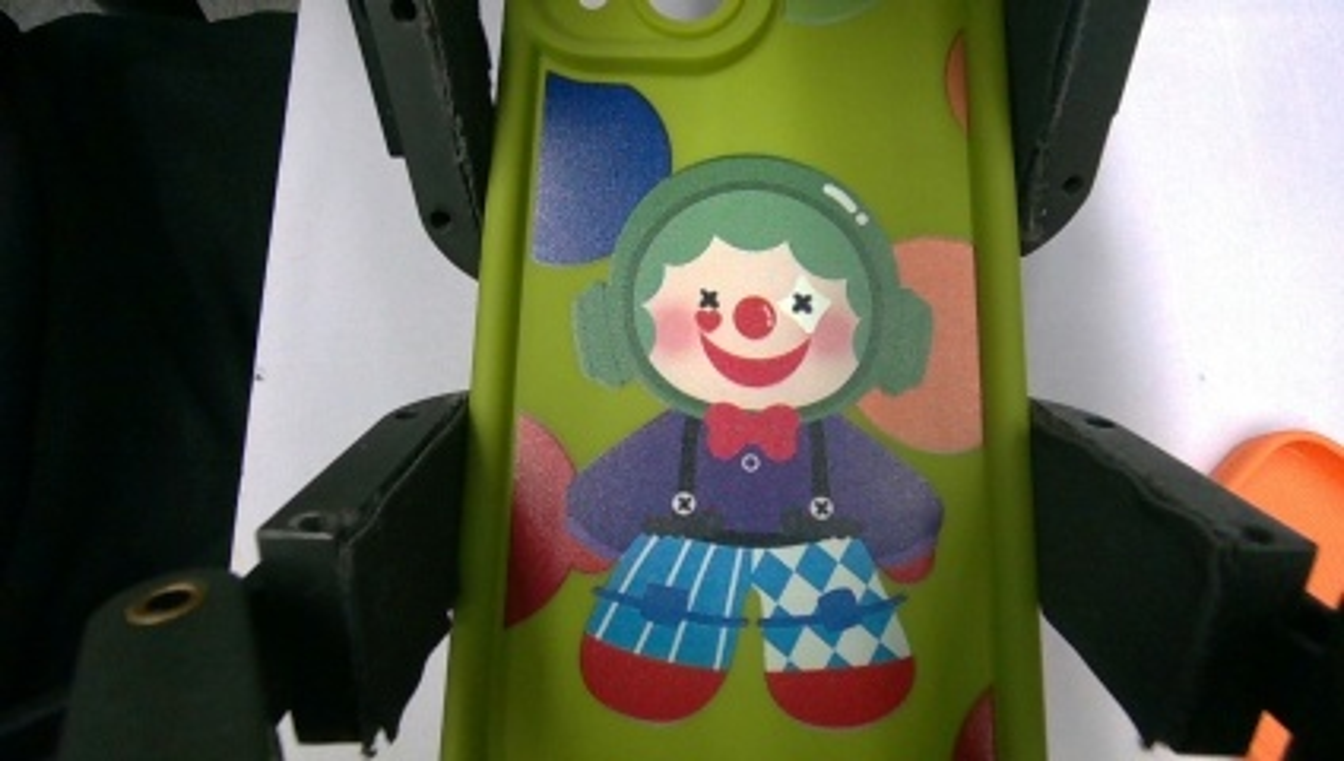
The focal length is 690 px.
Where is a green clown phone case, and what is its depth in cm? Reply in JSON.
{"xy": [749, 594], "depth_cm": 7.7}
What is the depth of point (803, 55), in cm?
8.9
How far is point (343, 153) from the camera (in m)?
0.20
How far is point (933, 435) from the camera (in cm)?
8.0
